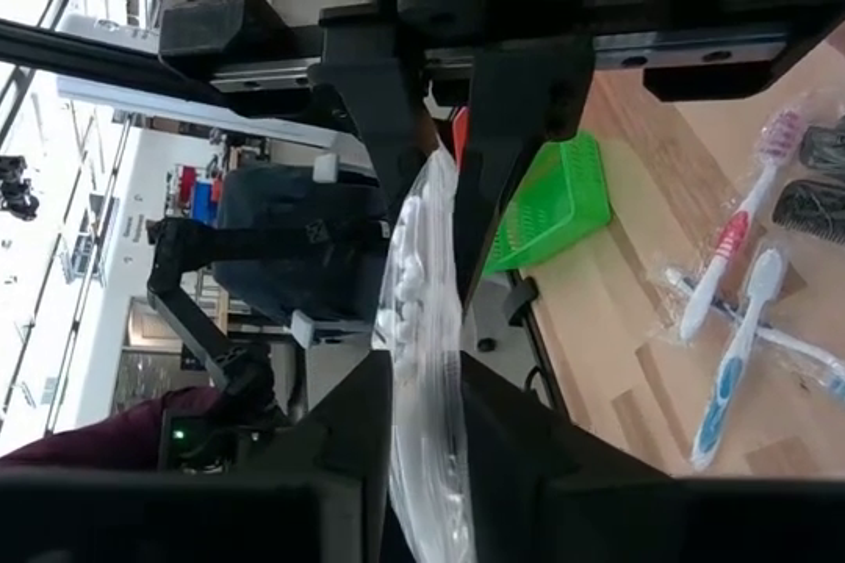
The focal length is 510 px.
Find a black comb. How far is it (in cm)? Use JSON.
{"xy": [823, 210], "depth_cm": 29.9}
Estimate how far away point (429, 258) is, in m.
0.120
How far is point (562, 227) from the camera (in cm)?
45.2
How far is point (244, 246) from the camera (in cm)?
77.8
